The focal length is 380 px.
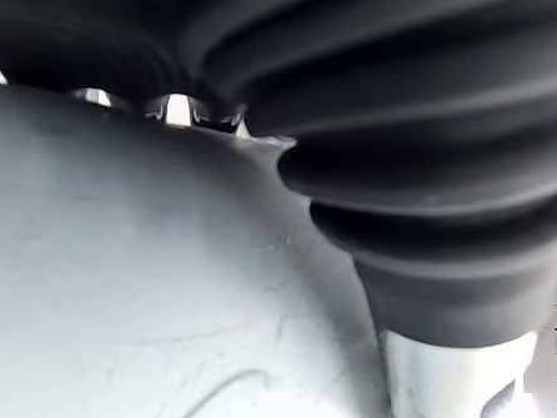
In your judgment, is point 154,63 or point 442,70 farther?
point 154,63

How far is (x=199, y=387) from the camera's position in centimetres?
7.1

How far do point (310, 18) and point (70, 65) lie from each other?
5.1 centimetres

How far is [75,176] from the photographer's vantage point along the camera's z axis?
74 mm

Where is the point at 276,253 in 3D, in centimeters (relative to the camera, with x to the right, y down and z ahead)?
(-0.1, 1.1, 8.8)

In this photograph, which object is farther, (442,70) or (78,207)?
(78,207)

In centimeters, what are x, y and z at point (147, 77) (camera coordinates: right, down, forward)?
(-2.6, -2.6, 7.5)

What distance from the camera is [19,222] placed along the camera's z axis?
0.219 ft

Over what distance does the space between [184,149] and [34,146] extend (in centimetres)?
3.0

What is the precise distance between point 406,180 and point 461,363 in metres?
0.041

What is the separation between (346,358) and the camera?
0.292 feet

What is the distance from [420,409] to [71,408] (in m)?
0.070

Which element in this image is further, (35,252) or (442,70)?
(35,252)

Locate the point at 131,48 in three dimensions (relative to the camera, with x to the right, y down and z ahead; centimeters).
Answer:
(-2.6, -2.8, 6.7)

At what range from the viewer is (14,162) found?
0.070 metres

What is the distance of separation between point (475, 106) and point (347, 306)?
0.195ft

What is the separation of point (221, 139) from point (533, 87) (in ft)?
0.210

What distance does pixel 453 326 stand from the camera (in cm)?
6.7

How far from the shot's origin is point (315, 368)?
0.278 ft

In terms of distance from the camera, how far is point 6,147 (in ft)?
0.231

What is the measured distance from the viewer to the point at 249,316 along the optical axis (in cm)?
8.0
